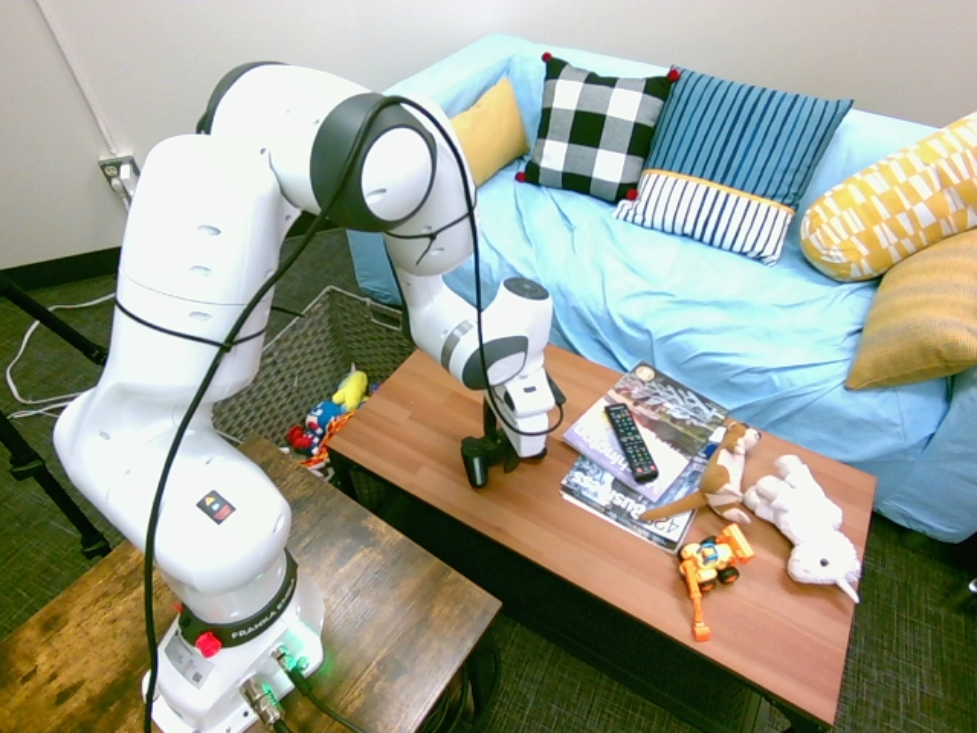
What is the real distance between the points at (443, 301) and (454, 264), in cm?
22.5
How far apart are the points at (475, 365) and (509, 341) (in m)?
0.058
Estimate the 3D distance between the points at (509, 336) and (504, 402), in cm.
18.9
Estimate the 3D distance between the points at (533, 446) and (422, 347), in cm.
23.6
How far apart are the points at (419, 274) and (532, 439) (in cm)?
37.2
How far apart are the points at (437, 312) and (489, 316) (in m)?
0.076
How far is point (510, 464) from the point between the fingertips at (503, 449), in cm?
5.4
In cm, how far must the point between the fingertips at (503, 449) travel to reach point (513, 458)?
6.5
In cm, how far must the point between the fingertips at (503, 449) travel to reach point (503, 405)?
12.5
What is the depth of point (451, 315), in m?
0.877
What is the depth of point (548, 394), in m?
0.947
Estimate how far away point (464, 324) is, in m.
0.863
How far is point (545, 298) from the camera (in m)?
0.879
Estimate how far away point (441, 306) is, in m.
0.887
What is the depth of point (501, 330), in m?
0.852
